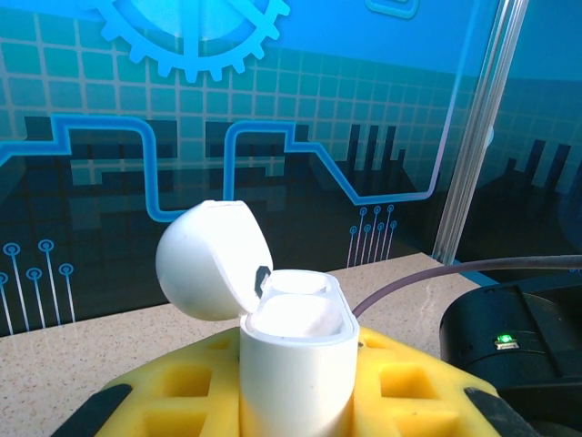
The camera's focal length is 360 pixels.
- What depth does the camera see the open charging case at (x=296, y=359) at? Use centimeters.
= 5.2
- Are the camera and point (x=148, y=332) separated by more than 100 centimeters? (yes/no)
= No.
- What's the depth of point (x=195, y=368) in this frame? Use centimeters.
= 6.7
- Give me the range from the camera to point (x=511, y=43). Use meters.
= 0.686
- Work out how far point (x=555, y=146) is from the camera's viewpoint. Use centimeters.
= 64.7
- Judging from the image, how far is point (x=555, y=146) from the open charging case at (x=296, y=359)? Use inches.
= 30.9
